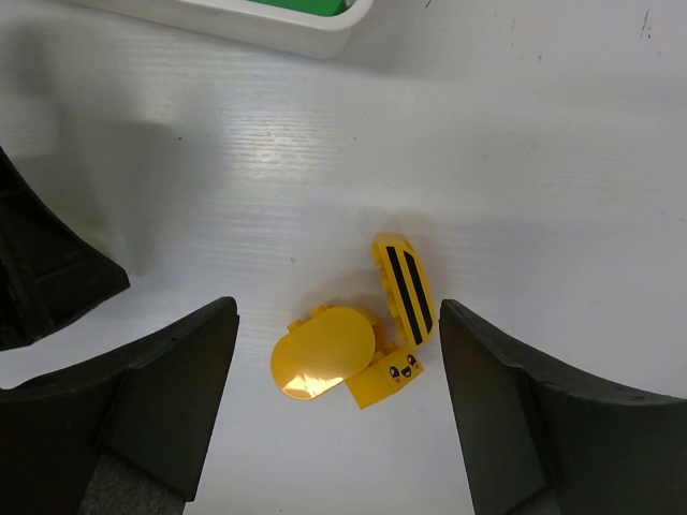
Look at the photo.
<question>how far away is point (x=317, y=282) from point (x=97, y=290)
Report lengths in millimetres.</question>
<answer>119 millimetres</answer>
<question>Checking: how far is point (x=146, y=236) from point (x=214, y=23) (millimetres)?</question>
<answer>132 millimetres</answer>
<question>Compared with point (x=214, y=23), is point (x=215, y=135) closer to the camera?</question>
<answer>no</answer>
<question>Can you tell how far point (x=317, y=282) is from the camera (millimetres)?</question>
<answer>259 millimetres</answer>
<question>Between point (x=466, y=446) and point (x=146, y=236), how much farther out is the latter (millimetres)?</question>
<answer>138 millimetres</answer>
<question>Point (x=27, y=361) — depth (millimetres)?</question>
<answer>274 millimetres</answer>
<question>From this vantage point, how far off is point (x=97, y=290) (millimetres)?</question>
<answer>220 millimetres</answer>
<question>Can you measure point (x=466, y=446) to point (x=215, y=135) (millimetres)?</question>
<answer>205 millimetres</answer>
